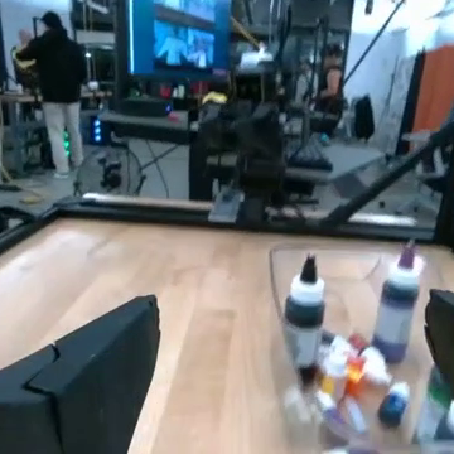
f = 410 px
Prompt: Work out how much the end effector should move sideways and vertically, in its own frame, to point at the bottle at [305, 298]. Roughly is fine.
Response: right 3 centimeters, then down 11 centimeters

